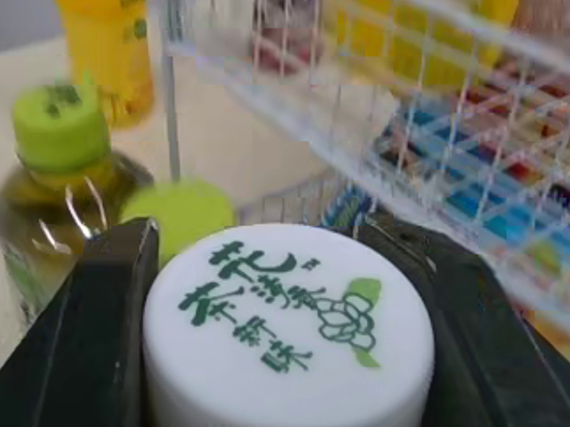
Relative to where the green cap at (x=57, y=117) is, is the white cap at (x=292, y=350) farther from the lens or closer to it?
Closer.

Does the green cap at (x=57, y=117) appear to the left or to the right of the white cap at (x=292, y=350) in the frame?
Left.

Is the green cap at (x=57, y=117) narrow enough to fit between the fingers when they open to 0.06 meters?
Yes.

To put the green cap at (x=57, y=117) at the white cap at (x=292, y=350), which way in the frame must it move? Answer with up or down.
Down.

